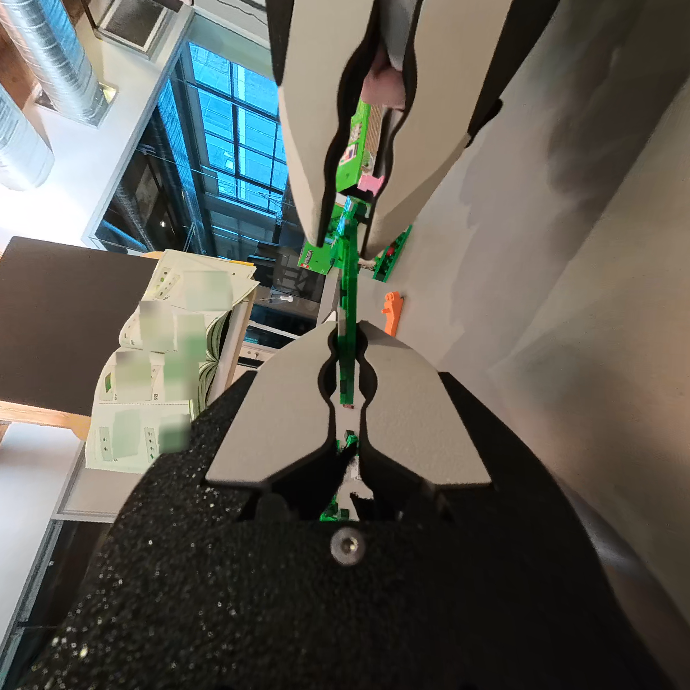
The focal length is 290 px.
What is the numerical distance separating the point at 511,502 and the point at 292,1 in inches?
6.25

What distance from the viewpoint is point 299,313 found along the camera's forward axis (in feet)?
13.549

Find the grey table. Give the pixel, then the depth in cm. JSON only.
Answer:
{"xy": [560, 261], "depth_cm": 12.4}

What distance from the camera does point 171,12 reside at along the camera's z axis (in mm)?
3032

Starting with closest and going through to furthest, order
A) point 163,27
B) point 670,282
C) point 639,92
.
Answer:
point 670,282, point 639,92, point 163,27

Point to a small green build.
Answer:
(392, 253)

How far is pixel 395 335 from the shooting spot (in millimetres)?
265

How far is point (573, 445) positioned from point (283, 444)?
0.101 meters

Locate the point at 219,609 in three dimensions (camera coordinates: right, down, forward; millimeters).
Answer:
(-18, 39, 43)

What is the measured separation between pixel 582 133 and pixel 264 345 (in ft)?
13.599

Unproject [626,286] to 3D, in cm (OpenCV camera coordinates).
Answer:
(9.5, -2.0, 9.8)

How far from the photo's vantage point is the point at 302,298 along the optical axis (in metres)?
4.085

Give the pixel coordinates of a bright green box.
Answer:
[353, 149]

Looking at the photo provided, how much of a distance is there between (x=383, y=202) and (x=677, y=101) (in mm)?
101

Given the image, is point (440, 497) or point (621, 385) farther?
point (621, 385)

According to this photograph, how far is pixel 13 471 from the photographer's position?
2.867m

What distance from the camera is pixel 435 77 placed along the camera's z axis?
96 millimetres

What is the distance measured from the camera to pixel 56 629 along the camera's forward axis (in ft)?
9.218

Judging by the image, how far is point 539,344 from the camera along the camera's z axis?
0.123 meters

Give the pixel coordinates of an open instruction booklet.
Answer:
[164,358]

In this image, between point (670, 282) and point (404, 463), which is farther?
point (670, 282)
